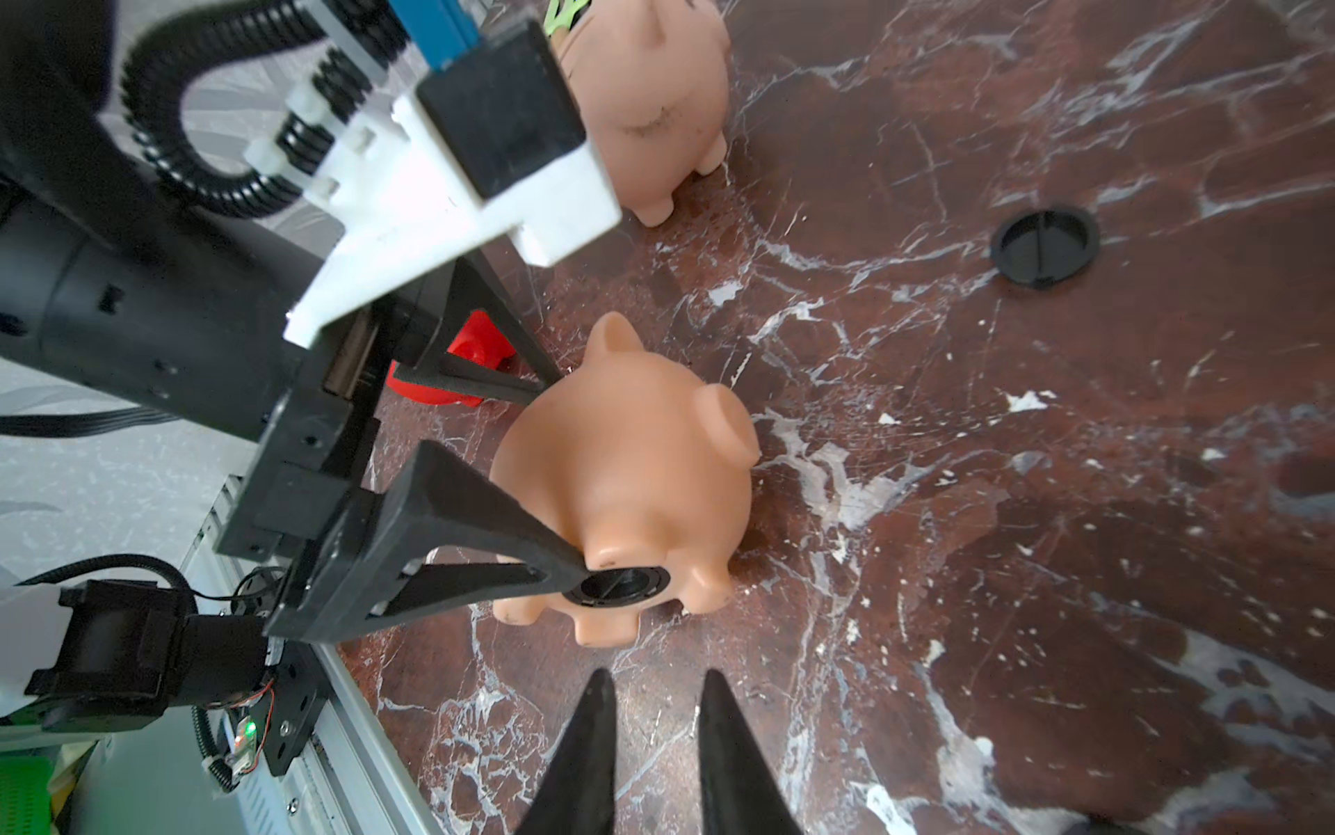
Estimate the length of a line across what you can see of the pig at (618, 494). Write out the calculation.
True span ≈ 12.4 cm
Edge pixels: (582, 644), (654, 353)
Span in pixels = sqrt((654 - 582)^2 + (644 - 353)^2) = 300 px
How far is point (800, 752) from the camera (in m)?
0.192
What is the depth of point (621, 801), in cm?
22.3
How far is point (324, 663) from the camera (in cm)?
37.8
